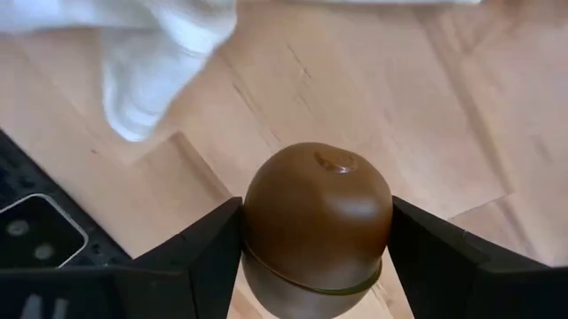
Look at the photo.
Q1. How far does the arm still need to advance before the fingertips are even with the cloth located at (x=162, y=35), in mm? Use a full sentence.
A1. The forward distance from the fingertips along the tool axis to the cloth located at (x=162, y=35) is 14 mm.

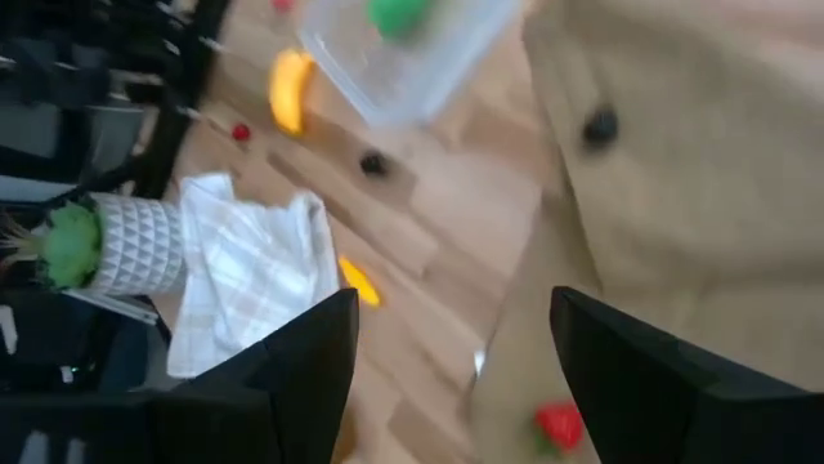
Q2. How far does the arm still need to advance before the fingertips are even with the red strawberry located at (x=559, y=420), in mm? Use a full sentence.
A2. The forward distance from the fingertips along the tool axis to the red strawberry located at (x=559, y=420) is 135 mm.

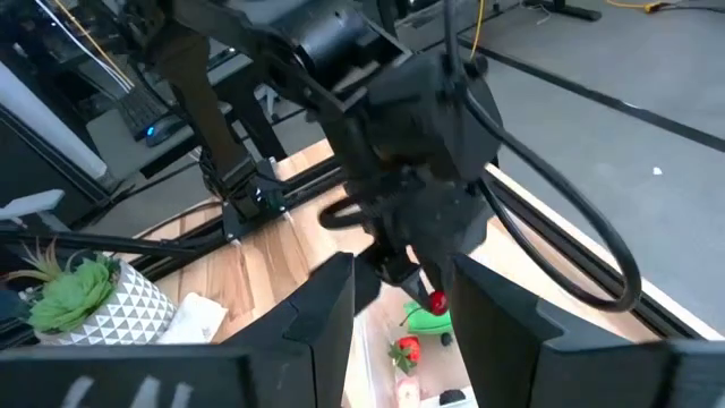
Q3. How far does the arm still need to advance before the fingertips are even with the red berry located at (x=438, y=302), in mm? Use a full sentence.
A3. The forward distance from the fingertips along the tool axis to the red berry located at (x=438, y=302) is 188 mm.

